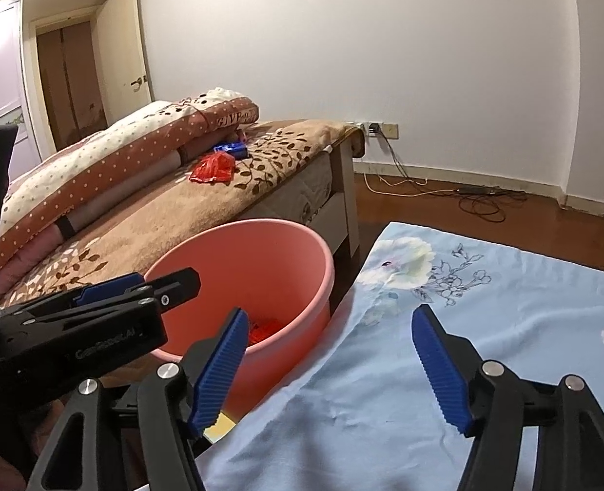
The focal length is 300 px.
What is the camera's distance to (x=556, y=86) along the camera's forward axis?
91.8cm

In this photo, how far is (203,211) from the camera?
1.677ft

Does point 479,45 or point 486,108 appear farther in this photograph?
point 486,108

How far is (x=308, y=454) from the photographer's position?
17.4 cm

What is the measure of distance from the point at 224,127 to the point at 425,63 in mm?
1139

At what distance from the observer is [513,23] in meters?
0.869

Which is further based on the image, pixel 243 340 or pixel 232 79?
pixel 232 79

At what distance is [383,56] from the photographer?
1.331 m

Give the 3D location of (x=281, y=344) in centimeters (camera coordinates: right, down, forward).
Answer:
(-1.7, 7.7, 22.4)

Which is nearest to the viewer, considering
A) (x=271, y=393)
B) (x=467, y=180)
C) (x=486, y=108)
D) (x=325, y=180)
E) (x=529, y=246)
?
(x=271, y=393)

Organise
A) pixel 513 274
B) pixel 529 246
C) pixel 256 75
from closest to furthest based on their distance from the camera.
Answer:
pixel 513 274 → pixel 529 246 → pixel 256 75

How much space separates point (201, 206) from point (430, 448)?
49.9 cm

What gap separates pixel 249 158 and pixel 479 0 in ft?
4.567

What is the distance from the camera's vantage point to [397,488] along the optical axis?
0.464 ft

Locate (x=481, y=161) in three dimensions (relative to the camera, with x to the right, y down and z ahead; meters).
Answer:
(0.973, -0.459, 1.377)

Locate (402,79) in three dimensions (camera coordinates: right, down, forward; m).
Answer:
(0.518, -0.886, 1.359)

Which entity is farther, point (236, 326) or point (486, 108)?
point (486, 108)

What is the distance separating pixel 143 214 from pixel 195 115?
1.040ft

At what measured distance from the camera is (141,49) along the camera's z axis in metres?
1.996

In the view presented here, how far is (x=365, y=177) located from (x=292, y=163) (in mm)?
1123

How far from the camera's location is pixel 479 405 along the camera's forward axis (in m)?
0.062

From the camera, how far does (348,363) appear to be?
229 millimetres

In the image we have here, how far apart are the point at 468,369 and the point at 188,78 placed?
2.582 meters
